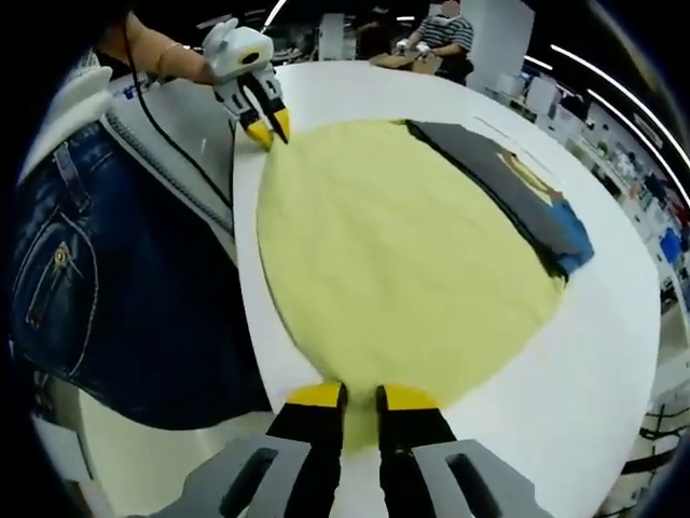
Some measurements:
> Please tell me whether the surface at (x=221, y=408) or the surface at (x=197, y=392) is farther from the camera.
The surface at (x=221, y=408).
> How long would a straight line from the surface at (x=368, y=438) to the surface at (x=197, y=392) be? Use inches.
Around 7.0 in.
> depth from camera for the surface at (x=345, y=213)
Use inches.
Around 7.2 in.
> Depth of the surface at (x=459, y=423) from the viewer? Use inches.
Around 4.1 in.
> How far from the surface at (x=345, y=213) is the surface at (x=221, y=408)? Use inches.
Around 10.3 in.
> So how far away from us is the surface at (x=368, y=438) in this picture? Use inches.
Around 3.9 in.
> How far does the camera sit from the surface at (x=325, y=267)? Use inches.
Around 6.1 in.
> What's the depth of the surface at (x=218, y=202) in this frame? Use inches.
Around 7.2 in.
